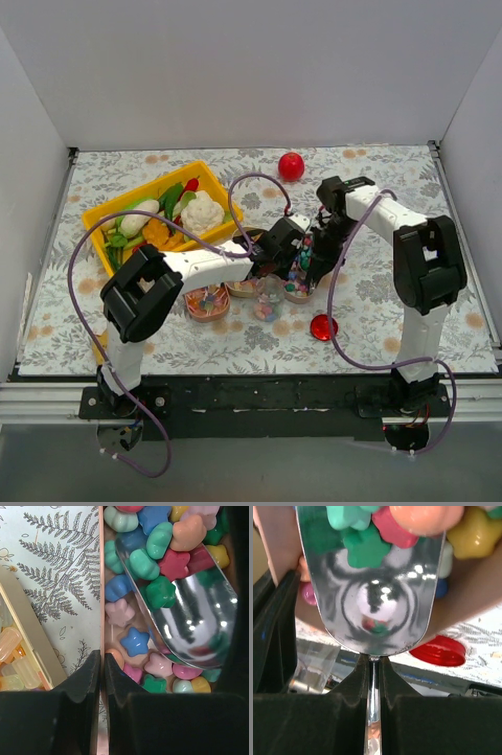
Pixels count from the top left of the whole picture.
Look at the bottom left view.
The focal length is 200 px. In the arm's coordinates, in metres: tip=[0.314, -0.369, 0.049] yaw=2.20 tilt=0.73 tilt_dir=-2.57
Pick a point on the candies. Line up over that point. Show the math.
Candies: pixel (160, 591)
Spot straight below the gripper: (102, 656)
Offset right in the image ≈ 0.039 m
Offset up in the image ≈ 0.046 m
Image right, in the arm's axes = (cos(yaw), sin(yaw)) = (cos(2.20), sin(2.20)) = (-0.589, 0.808)
Image up, in the arm's axes = (-sin(yaw), cos(yaw)) = (-0.808, -0.589)
Move = offset right × image right + offset up × image up = 0.039 × (-0.589, 0.808) + 0.046 × (-0.808, -0.589) = (-0.060, 0.004) m
Goal = tip + move = (0.314, -0.369) + (-0.060, 0.004) = (0.254, -0.365) m
Length of the move = √((-0.060)² + 0.004²) = 0.060 m
Lined up already (within 0.02 m)? 0.060 ≥ 0.02, so no
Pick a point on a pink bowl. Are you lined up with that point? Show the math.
Pink bowl: pixel (102, 584)
Spot straight below the gripper: (102, 656)
Offset right in the image ≈ 0.000 m
Offset up in the image ≈ 0.051 m
Image right, in the arm's axes = (cos(yaw), sin(yaw)) = (cos(2.20), sin(2.20)) = (-0.589, 0.808)
Image up, in the arm's axes = (-sin(yaw), cos(yaw)) = (-0.808, -0.589)
Move = offset right × image right + offset up × image up = 0.000 × (-0.589, 0.808) + 0.051 × (-0.808, -0.589) = (-0.041, -0.030) m
Goal = tip + move = (0.314, -0.369) + (-0.041, -0.030) = (0.273, -0.399) m
Length of the move = √((-0.041)² + (-0.030)²) = 0.051 m
Lined up (within 0.02 m)? 0.051 ≥ 0.02, so no
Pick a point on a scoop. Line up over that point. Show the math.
Scoop: pixel (191, 620)
Spot straight below the gripper: (102, 656)
Offset right in the image ≈ 0.061 m
Offset up in the image ≈ 0.027 m
Image right, in the arm's axes = (cos(yaw), sin(yaw)) = (cos(2.20), sin(2.20)) = (-0.589, 0.808)
Image up, in the arm's axes = (-sin(yaw), cos(yaw)) = (-0.808, -0.589)
Move = offset right × image right + offset up × image up = 0.061 × (-0.589, 0.808) + 0.027 × (-0.808, -0.589) = (-0.058, 0.033) m
Goal = tip + move = (0.314, -0.369) + (-0.058, 0.033) = (0.256, -0.336) m
Length of the move = √((-0.058)² + 0.033²) = 0.067 m
Lined up already (within 0.02 m)? 0.067 ≥ 0.02, so no
